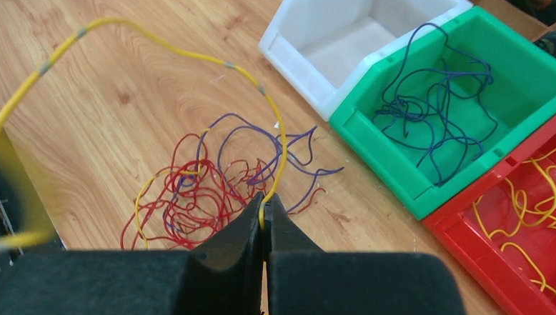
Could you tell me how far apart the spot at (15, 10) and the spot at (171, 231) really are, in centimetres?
roughly 38.8cm
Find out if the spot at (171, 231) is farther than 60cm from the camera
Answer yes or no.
no
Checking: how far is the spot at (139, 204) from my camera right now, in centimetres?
Depth: 28.3cm.
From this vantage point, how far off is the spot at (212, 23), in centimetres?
It's 40.0cm away.
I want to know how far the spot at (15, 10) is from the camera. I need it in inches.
I'd estimate 16.0in.
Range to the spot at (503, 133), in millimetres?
The camera is 319mm from the spot at (503, 133).
